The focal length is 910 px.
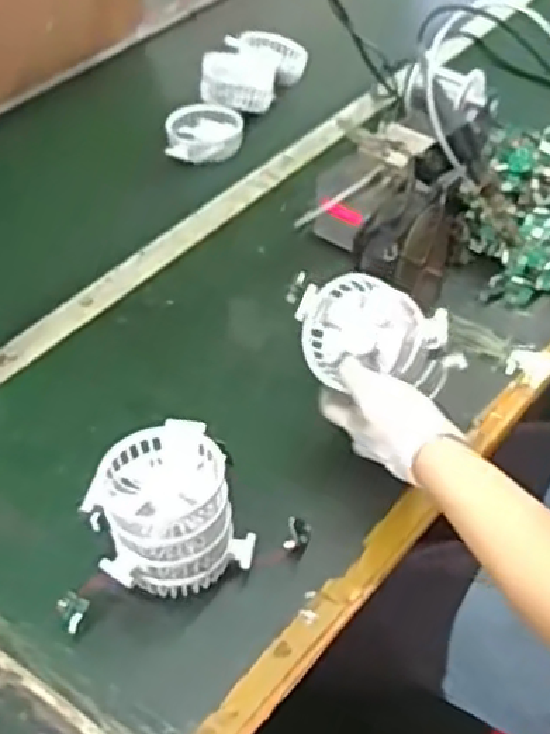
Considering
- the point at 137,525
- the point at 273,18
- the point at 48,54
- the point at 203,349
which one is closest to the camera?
the point at 137,525

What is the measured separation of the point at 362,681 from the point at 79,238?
683mm

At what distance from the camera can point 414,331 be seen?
2.331 ft

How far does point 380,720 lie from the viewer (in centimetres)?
118.0

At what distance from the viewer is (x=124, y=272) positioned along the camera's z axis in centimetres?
95.7

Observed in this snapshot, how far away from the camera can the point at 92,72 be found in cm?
132.5

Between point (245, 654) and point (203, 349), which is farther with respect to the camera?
point (203, 349)

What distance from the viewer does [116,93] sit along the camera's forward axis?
52.53 inches

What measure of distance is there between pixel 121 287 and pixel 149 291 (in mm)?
29

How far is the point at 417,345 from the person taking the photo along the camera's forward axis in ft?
2.336

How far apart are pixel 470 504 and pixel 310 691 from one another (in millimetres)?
674

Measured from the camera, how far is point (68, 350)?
35.07 inches

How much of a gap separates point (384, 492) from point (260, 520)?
108 mm

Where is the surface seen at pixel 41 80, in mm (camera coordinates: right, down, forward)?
(-290, -350, 1233)

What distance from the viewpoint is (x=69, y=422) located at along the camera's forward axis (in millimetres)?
818

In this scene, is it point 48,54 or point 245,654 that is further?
point 48,54

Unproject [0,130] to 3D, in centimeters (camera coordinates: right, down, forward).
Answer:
(-34.3, -29.0, 123.1)

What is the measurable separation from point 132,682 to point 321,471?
0.748ft

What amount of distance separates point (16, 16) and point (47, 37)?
0.081 metres

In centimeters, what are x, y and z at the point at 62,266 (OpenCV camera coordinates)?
(-24.8, -11.2, 112.0)

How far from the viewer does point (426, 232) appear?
0.857m

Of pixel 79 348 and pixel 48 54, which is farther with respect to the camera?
pixel 48 54

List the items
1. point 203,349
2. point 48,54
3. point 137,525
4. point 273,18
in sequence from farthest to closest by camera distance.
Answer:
point 273,18
point 48,54
point 203,349
point 137,525
